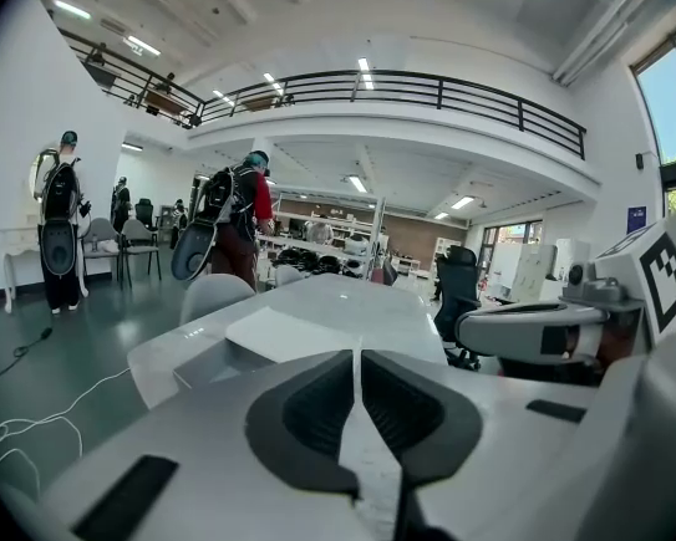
Q1. Depth check: which is nearer the camera, the point at <430, 260> or the point at <285, 133>? Reply in plain English.
A1. The point at <285, 133> is closest.

Q2. Work out how far the point at <477, 131> is from the camera's viewpoint. Reply in plain English.
A2. Looks like 161cm.

Q3. Compute the depth of the point at <445, 117> in camera coordinates. Reply in plain English.
A3. About 169cm from the camera.

Q4. Which is nearer in depth, the point at <503, 363> or the point at <482, 368>? Reply in plain English.
A4. The point at <503, 363> is nearer.

Q5. How far away from the viewer does the point at <466, 337> sit? Reply in plain English.
A5. Maybe 12cm.

